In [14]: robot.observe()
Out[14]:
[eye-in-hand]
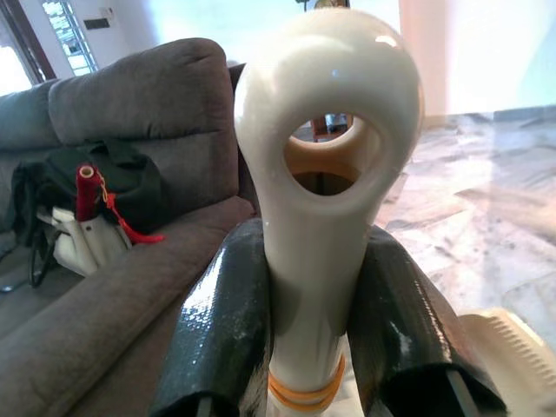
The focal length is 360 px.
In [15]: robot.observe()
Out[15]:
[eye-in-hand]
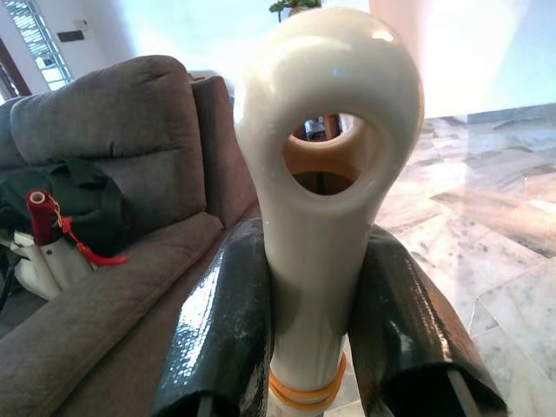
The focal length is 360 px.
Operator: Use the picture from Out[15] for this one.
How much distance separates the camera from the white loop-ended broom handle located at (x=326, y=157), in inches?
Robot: around 2.8in
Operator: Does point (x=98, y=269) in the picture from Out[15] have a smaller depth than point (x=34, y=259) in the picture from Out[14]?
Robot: yes
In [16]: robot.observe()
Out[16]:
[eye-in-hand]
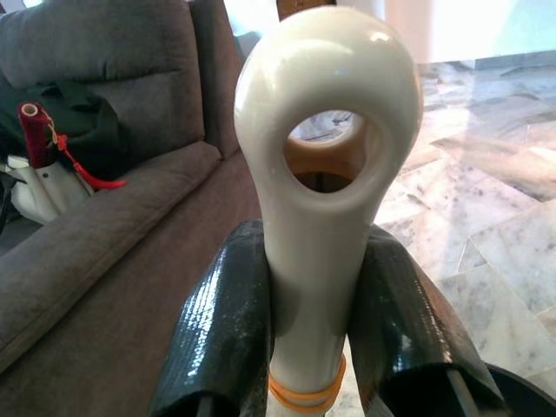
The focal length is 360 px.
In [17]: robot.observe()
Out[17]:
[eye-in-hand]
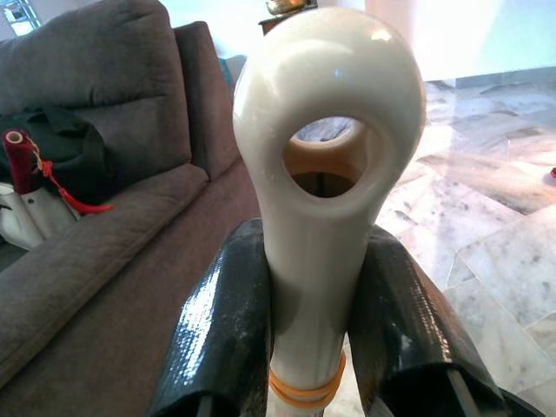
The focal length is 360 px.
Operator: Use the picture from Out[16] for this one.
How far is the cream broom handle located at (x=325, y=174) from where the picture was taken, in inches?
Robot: around 2.8in
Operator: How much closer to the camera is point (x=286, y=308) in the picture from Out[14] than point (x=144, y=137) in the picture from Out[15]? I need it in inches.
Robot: 31.0in
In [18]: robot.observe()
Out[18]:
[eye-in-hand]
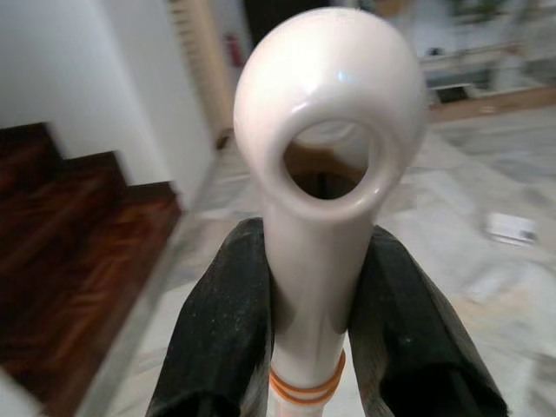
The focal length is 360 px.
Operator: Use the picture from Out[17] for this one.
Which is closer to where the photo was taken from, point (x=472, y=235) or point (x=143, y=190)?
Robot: point (x=143, y=190)
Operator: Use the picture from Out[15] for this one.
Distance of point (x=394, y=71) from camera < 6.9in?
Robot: yes
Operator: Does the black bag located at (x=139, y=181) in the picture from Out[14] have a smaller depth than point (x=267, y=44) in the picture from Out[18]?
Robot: no
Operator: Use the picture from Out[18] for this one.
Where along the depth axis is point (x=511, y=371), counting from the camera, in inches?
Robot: around 32.7in
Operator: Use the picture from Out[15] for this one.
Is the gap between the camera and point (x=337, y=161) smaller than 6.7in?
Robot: yes
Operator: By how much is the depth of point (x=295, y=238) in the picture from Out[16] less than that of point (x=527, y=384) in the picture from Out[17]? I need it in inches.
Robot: 28.8in
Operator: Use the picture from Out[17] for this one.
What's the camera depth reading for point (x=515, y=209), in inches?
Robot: around 51.0in
